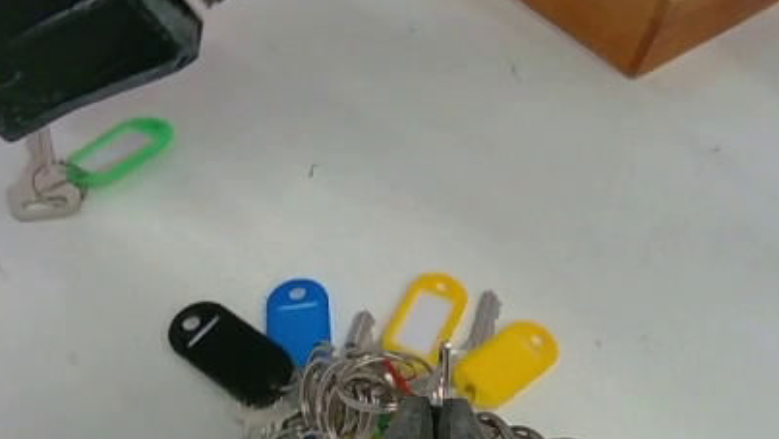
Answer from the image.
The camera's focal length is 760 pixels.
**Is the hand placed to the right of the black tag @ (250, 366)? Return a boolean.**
true

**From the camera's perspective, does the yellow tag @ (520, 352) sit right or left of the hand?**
right

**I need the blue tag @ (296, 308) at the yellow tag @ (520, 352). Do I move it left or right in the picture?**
right

